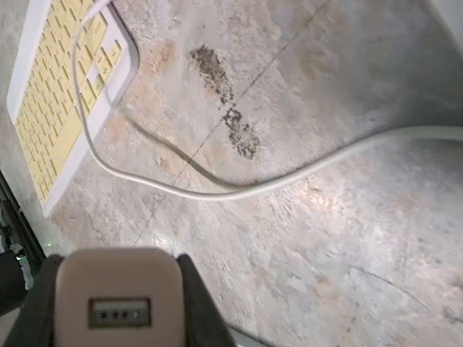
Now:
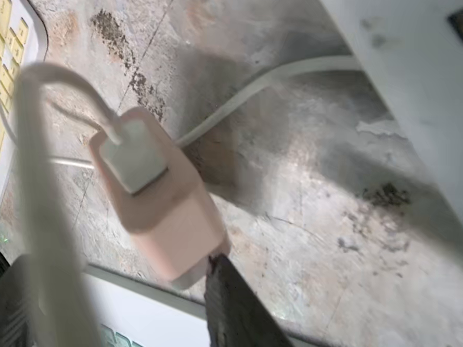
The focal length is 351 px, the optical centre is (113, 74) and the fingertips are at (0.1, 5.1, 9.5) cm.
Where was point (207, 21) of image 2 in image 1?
[321, 73]
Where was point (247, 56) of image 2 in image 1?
[362, 112]
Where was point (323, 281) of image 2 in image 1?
out of view
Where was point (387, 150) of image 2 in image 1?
out of view
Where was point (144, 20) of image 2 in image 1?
[249, 62]
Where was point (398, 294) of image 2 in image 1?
out of view
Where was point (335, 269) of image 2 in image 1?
[437, 339]
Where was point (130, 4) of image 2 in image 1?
[237, 45]
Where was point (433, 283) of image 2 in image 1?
out of view
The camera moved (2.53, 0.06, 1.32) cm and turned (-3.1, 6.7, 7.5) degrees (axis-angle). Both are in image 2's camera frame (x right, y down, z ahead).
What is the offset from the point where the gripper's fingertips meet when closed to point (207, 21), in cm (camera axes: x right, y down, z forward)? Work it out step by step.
Same point in image 1: (321, 73)
Lens distortion: small
With the camera's turn undone = (321, 73) rotated by (3.1, -6.7, -7.5) degrees = (267, 32)
Shift in x = 267 − 207 = 60 px
Pixels from centre = 267 − 113 = 154 px
Depth = (focal length × move right − pixels from centre × move ahead) ÷ shift = (351 × 2.53 − 154 × 1.32) ÷ 60 = (888.03 − 203.28) ÷ 60 = 684.75 ÷ 60 = 11.4 cm
Right of the camera = (x − centre x) × depth ÷ focal length = (207 − 113) × 11.4 ÷ 351 = 3.1 cm
Down from the camera = (y − centre y) × depth ÷ focal length = (21 − 74) × 11.4 ÷ 351 = -1.7 cm
From the fingertips = (right, down, depth) − fingertips = (3.1, -1.7, 11.4) − (0.1, 5.1, 9.5) = (3.0, -6.8, 1.9) cm
Would the fingertips close on that exact spot? no
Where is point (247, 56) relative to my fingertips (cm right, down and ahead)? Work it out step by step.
Same point in image 1: (362, 112)
Lens distortion: small
With the camera's turn undone = (362, 112) rotated by (3.1, -6.7, -7.5) degrees = (306, 63)
Shift in x = 306 − 247 = 59 px
Pixels from centre = 306 − 113 = 193 px
Depth = (focal length × move right − pixels from centre × move ahead) ÷ shift = (351 × 2.53 − 193 × 1.32) ÷ 59 = (888.03 − 254.76) ÷ 59 = 633.27 ÷ 59 = 10.7 cm
Right of the camera = (x − centre x) × depth ÷ focal length = (247 − 113) × 10.7 ÷ 351 = 4.1 cm
Down from the camera = (y − centre y) × depth ÷ focal length = (56 − 74) × 10.7 ÷ 351 = -0.5 cm
From the fingertips = (right, down, depth) − fingertips = (4.1, -0.5, 10.7) − (0.1, 5.1, 9.5) = (4.0, -5.6, 1.2) cm
Would the fingertips close on that exact spot? no
